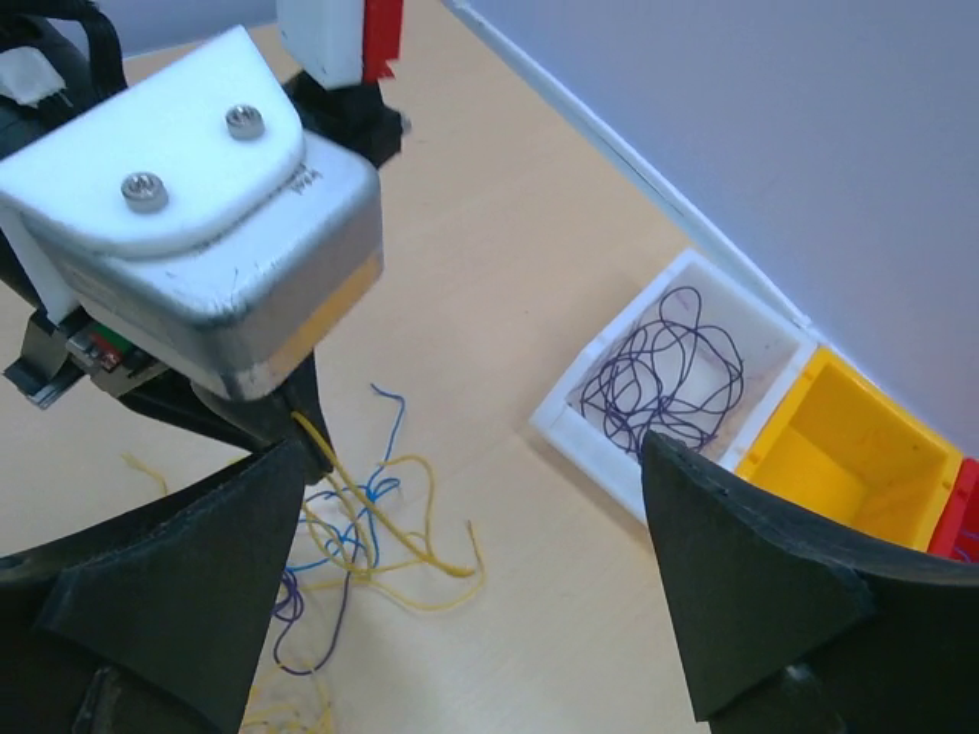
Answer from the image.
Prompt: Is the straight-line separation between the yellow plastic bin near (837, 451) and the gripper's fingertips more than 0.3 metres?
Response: Yes.

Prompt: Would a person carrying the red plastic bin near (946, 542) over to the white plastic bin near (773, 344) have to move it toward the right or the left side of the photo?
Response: left

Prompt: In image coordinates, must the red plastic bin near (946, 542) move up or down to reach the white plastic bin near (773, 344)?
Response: up

